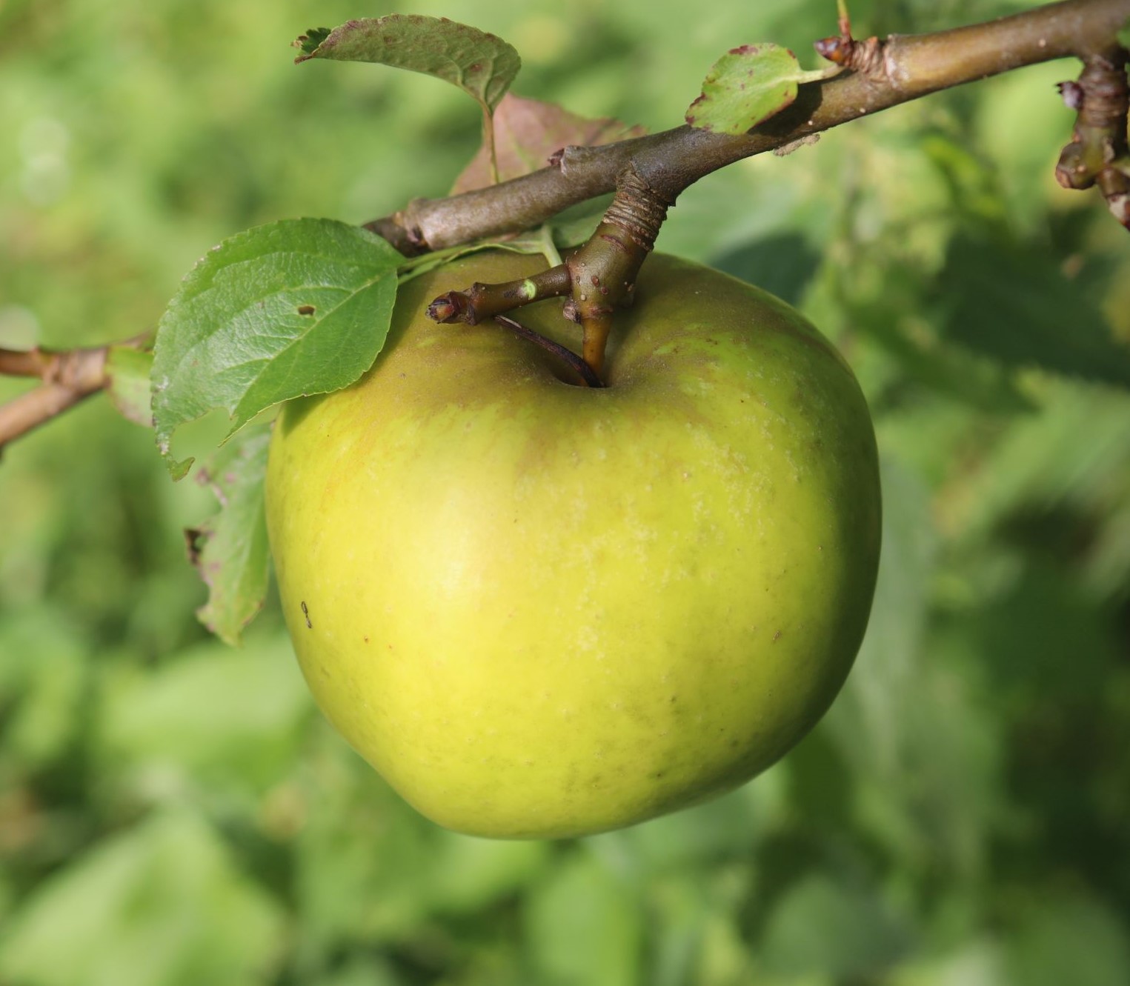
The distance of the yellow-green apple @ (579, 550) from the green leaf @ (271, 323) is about 5.5 cm.
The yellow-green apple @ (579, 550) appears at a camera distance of 21.7 cm.
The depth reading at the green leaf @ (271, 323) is 23.7 cm.
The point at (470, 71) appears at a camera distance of 24.7 cm.
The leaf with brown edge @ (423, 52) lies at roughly 23.8 cm from the camera.
